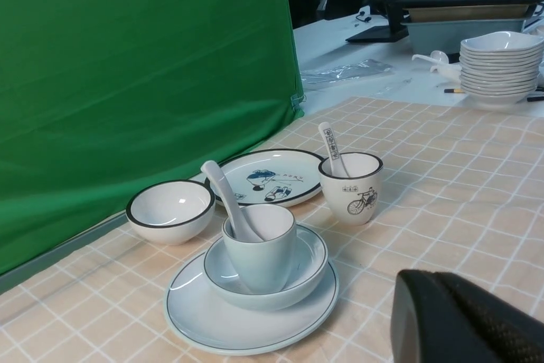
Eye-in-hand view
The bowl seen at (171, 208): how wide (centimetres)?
My estimate is 11 centimetres.
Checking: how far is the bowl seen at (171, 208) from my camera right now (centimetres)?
The camera is 64 centimetres from the bowl seen at (171, 208).
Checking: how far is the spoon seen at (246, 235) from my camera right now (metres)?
I'd estimate 0.48 metres.
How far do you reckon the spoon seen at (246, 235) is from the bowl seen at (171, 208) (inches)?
Somewhere around 7 inches.
